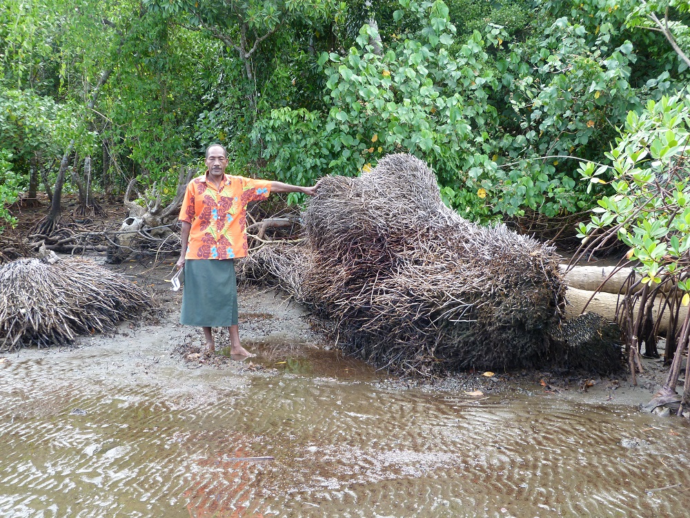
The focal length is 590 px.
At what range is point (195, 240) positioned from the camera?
5.34m

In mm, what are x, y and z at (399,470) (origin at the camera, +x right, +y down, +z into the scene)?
(315, 1231, 3410)

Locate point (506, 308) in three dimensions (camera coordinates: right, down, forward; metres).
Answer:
(1.30, 0.40, 4.69)

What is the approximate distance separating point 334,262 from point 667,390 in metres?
3.03

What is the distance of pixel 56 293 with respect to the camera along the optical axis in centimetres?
615

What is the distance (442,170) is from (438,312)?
9.29 ft

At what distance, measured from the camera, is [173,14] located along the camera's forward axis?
776 centimetres

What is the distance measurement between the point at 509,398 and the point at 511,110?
5.40 metres

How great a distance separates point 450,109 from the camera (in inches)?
277

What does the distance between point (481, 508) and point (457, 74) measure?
18.8ft

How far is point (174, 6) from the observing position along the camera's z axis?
7.23m

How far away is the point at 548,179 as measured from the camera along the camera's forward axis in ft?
26.5

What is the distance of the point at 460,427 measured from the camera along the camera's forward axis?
402 centimetres

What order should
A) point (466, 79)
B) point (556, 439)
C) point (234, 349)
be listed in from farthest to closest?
point (466, 79), point (234, 349), point (556, 439)

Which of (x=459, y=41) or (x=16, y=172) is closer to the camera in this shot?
(x=459, y=41)

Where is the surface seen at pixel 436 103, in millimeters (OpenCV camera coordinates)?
(1094, -1861, 7008)

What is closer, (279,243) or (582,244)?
(582,244)

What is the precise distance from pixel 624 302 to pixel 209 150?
3817 millimetres

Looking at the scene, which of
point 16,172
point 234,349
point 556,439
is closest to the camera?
point 556,439

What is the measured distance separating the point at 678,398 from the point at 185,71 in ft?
26.8

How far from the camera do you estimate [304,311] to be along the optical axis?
7074 millimetres

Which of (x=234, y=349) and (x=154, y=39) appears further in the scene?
(x=154, y=39)

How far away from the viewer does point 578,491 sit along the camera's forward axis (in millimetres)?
3195
